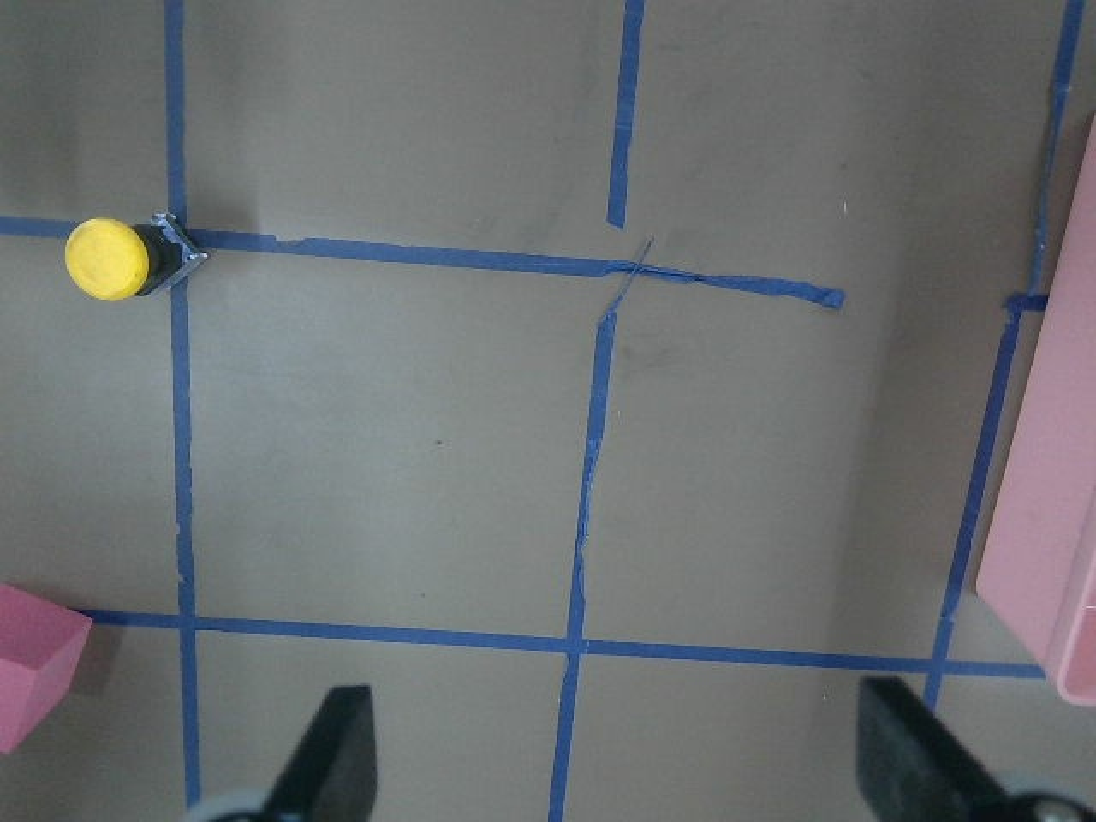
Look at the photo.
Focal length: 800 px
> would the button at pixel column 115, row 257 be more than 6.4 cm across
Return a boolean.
False
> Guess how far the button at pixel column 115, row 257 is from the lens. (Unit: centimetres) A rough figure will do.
Close to 37 cm.
